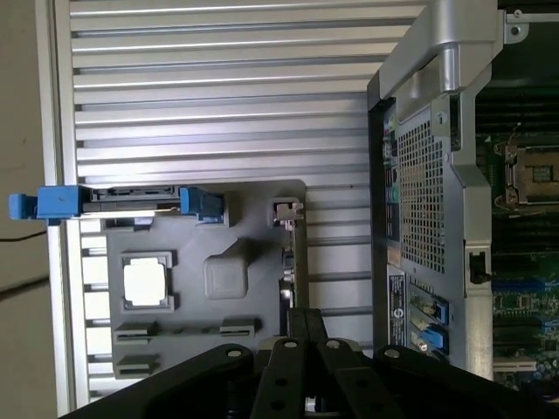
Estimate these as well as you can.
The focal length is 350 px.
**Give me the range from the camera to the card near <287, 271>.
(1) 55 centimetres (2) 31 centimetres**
2

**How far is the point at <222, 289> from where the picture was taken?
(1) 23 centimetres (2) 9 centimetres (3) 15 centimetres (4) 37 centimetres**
1

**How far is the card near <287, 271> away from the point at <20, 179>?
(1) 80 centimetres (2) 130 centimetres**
2

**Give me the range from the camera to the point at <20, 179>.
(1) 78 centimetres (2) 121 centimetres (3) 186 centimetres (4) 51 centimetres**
2

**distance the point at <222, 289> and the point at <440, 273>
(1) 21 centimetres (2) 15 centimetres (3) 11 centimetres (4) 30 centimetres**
2

